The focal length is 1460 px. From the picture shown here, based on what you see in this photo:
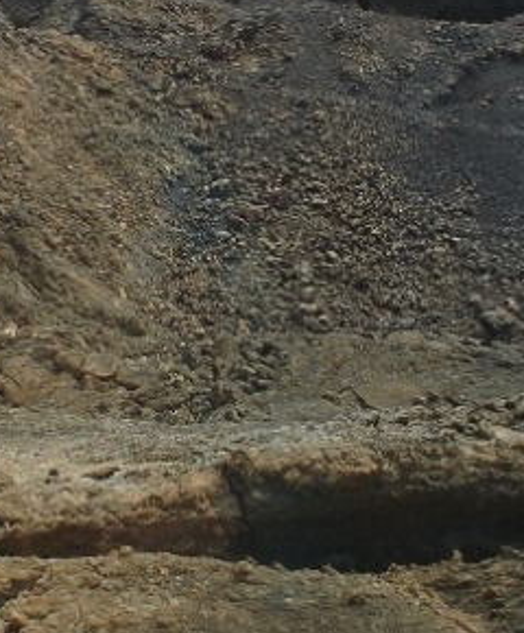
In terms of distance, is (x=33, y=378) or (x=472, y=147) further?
(x=472, y=147)

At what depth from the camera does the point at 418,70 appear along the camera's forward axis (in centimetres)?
1473

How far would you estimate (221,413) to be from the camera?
880 cm

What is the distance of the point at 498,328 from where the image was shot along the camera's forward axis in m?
11.0

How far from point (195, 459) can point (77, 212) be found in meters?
4.37

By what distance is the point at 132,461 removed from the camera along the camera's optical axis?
7.27 metres

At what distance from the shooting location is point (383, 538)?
7.34m

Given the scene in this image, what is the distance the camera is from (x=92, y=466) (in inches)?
283

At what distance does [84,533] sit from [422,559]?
5.66ft

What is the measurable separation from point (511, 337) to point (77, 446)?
4450mm

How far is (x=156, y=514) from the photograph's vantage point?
6922mm

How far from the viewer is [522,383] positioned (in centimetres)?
981

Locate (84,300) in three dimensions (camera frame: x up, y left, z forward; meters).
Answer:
(0.12, 1.25, 10.26)

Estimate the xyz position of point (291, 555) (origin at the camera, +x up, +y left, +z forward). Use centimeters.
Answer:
(-115, -14, 716)

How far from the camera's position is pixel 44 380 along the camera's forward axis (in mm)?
9210

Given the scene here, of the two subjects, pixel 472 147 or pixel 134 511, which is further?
pixel 472 147

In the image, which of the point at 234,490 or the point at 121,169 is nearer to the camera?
the point at 234,490

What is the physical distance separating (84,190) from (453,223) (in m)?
3.18

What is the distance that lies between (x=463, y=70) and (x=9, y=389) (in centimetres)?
744

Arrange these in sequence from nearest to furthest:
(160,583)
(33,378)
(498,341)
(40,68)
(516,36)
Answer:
(160,583) → (33,378) → (498,341) → (40,68) → (516,36)

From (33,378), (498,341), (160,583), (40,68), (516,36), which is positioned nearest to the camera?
(160,583)

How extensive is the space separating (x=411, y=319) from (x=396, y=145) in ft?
9.31

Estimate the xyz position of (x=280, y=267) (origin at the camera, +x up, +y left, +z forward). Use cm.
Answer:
(39, -14, 1155)
